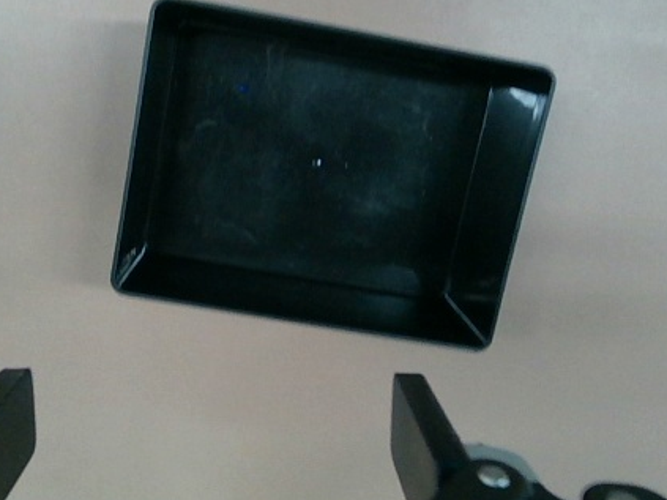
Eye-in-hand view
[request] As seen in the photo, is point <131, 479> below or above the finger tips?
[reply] below
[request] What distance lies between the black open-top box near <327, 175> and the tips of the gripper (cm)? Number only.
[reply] 43.2
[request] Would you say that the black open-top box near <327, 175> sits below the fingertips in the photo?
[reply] no
